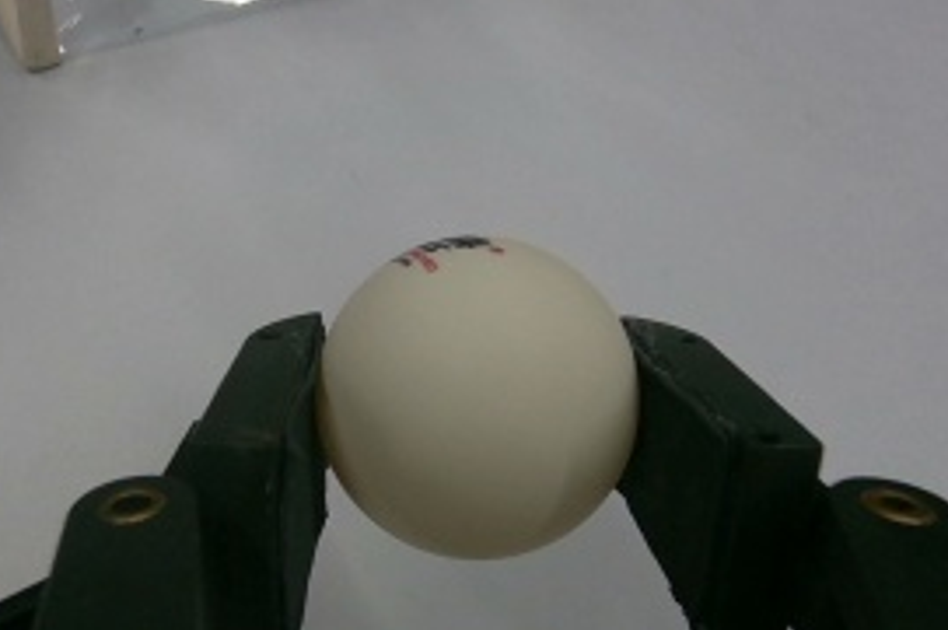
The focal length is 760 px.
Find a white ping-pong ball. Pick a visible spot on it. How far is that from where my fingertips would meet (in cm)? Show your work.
Where the fingertips would meet: pixel (468, 376), depth ~ 11.2 cm
White ping-pong ball: pixel (477, 400), depth ~ 6.8 cm
Ahead = object depth - fingertip depth = 6.8 - 11.2 = -4.4 cm
Right of the fingertips ~ -0.3 cm
Down from the fingertips ~ 0.0 cm
Total distance = sqrt(ahead**2 + right**2 + down**2) = sqrt((-4.4)**2 + (-0.3)**2 + 0.0**2) = 4.4 cm
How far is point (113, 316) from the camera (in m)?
0.180
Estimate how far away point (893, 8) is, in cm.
29.8
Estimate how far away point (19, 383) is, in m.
0.168
